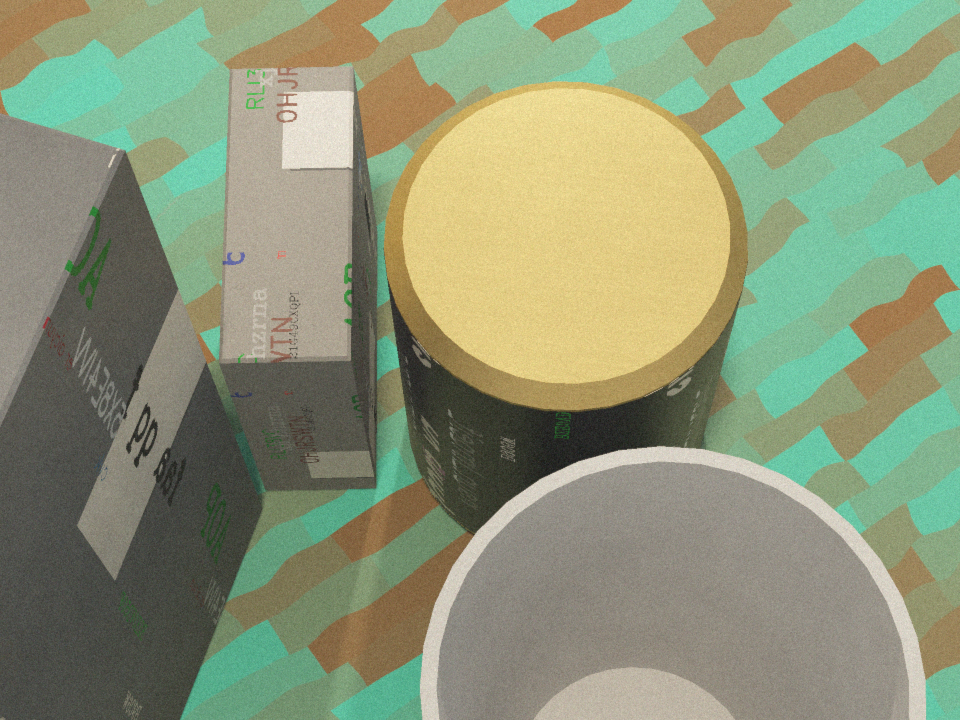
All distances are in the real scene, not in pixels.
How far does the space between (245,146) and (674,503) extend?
12.5 centimetres

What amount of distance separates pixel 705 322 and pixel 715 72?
0.164 m

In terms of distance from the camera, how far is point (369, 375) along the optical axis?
469 mm

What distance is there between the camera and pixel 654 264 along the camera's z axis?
15.32 inches

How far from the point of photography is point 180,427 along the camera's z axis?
39.1 centimetres

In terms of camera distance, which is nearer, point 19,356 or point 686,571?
point 19,356

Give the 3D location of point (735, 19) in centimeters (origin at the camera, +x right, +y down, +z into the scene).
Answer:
(7.1, -9.4, 53.8)

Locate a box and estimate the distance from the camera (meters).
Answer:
(300, 278), 0.415 meters

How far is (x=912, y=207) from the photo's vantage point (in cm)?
51.5

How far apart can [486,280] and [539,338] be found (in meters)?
0.016

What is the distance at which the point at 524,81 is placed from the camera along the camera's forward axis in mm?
532

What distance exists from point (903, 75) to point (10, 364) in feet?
1.013

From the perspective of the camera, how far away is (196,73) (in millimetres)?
534

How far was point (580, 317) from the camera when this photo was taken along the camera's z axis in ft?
1.263

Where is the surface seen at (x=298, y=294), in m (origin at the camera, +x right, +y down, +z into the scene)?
(-0.039, -0.014, 0.414)

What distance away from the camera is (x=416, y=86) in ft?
1.744

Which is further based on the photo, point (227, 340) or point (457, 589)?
point (227, 340)

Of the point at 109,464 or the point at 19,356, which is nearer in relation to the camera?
the point at 19,356
